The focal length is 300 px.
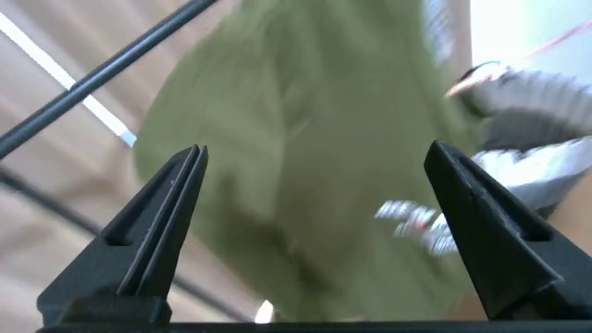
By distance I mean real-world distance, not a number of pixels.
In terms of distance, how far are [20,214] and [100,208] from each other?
14.6 cm

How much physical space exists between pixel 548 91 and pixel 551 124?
0.130 meters

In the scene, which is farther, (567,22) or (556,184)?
(567,22)

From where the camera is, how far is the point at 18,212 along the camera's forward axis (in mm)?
635

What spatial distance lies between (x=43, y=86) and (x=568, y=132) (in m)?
1.390

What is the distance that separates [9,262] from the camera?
2.079 feet

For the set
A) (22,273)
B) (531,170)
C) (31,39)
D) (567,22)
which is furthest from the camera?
(567,22)

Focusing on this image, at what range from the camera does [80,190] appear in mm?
676

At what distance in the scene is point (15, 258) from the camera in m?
0.640

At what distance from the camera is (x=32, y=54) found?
52.7 centimetres

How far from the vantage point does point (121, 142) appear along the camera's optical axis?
670mm

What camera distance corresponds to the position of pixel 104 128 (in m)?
0.636

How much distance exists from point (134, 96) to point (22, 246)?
1.347ft

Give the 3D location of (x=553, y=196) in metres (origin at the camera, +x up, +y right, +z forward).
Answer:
(-0.092, 0.764, 0.898)

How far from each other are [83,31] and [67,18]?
31mm

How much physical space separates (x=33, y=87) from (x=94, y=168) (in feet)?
0.702

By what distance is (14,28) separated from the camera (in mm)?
501

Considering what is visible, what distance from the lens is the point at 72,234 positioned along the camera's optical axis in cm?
72.2

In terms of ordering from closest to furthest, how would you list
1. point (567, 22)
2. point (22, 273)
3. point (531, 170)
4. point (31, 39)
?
1. point (31, 39)
2. point (22, 273)
3. point (531, 170)
4. point (567, 22)

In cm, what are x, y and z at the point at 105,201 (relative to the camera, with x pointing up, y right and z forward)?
(-8.7, -47.2, 73.1)

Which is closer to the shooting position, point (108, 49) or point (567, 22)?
point (108, 49)

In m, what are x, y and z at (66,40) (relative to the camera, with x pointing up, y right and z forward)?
(0.234, -0.432, 0.552)

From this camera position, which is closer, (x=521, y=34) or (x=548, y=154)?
(x=548, y=154)
